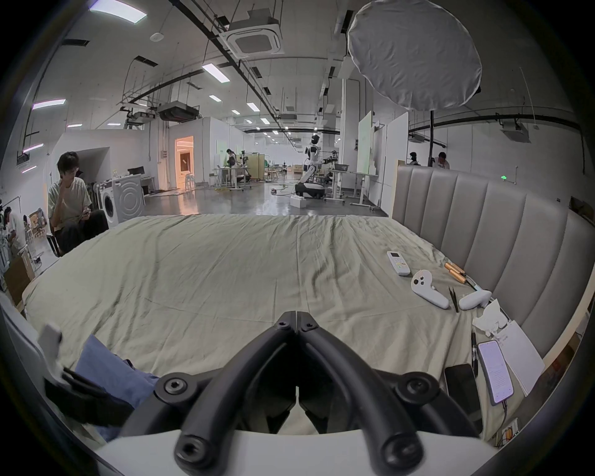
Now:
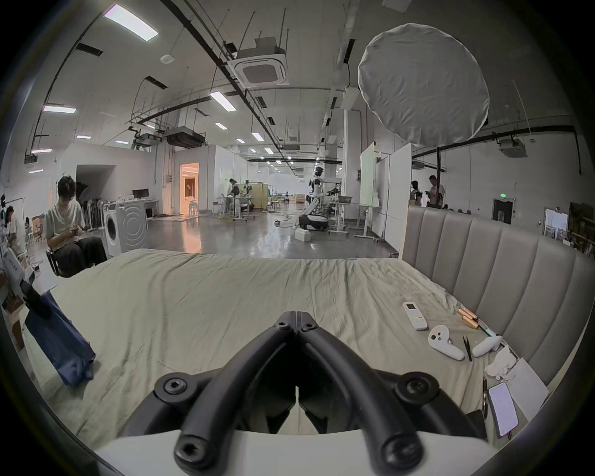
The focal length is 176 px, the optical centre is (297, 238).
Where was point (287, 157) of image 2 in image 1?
[284, 127]
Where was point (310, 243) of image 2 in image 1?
[306, 209]
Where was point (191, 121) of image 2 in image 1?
[184, 95]
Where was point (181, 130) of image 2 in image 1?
[173, 104]
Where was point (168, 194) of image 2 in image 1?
[163, 169]
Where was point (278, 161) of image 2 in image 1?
[275, 131]
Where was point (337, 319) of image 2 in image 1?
[318, 260]
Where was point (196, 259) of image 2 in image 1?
[190, 219]
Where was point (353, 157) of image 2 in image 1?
[351, 126]
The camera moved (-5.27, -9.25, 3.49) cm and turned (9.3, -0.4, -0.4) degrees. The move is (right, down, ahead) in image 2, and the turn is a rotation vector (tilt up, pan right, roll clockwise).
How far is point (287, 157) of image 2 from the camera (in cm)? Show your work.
Match in image 1: (284, 127)
Lens distortion: too large to triangulate
Depth ≈ 698.1 cm
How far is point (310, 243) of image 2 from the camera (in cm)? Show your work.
Match in image 1: (306, 209)
Lens distortion: small
With the camera's turn undone = (306, 209) rotated by (-9.3, 0.4, 0.4) degrees = (307, 238)
Disparity in y = 238 − 243 = -5 px, too small to triangulate
Depth ≈ 321.8 cm
